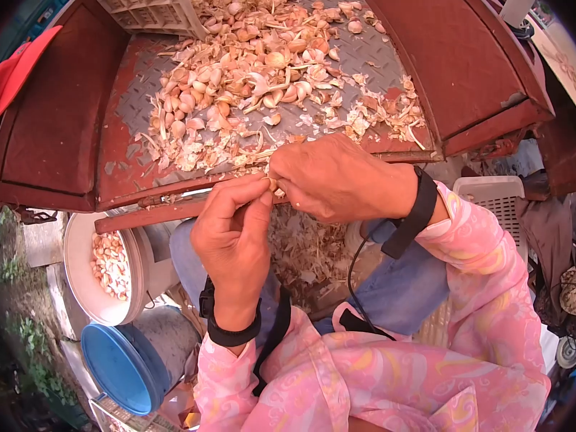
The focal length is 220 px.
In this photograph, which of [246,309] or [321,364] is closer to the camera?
[246,309]

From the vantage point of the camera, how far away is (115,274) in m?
0.500

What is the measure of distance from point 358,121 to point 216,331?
1.080 ft

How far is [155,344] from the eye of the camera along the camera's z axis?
470 mm

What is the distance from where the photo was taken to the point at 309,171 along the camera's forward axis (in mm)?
163

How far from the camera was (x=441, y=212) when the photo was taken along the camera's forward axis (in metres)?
0.168

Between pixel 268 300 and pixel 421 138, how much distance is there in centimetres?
39.2

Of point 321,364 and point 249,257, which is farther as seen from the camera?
point 321,364

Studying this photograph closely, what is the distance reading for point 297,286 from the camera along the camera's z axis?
0.665 meters

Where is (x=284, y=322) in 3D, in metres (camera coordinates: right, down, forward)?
(-0.006, 0.193, 0.372)

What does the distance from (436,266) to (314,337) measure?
0.221 m

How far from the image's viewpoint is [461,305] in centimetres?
19.8

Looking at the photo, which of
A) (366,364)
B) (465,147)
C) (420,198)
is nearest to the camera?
(420,198)

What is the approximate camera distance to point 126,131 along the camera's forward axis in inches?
12.19

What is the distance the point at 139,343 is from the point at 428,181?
662mm

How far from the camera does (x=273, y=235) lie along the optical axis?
2.201 ft

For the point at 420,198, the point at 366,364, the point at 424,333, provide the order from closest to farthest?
the point at 420,198
the point at 366,364
the point at 424,333

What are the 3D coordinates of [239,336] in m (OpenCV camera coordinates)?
(-0.048, 0.120, 0.195)

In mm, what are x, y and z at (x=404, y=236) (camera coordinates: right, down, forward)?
(103, 18, 178)

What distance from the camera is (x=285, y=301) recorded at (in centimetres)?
41.1

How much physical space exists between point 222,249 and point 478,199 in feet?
3.120

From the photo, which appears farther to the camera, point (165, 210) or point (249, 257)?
point (165, 210)

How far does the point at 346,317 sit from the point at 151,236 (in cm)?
48.4
